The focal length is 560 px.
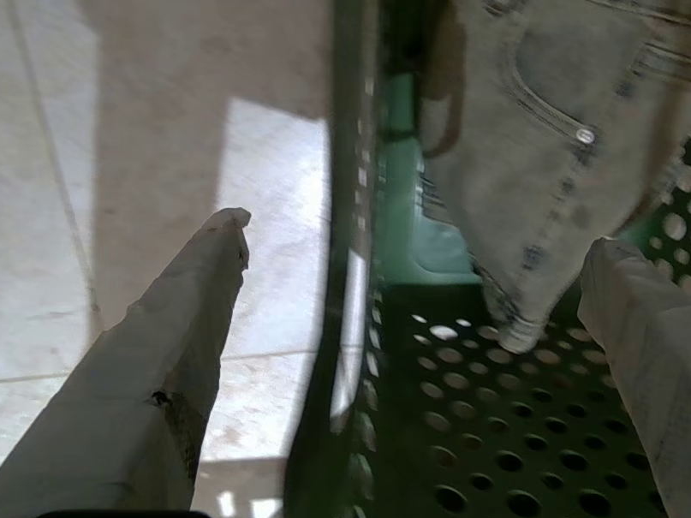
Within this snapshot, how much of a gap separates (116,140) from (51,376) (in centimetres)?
22.5

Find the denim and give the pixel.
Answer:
[553,130]

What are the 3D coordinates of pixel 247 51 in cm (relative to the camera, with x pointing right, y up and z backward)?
(-7.5, 15.8, -42.9)

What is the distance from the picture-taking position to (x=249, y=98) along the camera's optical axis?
1.446ft

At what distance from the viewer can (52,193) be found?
44.8cm

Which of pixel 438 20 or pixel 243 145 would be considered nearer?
pixel 438 20

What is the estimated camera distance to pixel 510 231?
0.355 metres

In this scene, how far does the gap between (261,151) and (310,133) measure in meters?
0.042

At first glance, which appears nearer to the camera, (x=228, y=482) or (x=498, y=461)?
(x=498, y=461)

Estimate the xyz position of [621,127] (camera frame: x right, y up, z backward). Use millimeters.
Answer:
(154, 74, -305)

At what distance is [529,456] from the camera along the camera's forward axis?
31.2cm

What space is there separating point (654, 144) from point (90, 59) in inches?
15.30

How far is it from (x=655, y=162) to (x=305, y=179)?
0.865 ft

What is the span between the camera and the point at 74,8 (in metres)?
0.406

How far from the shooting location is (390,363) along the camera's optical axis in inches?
14.95

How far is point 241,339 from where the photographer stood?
512 millimetres

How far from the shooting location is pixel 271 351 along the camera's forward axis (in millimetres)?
519
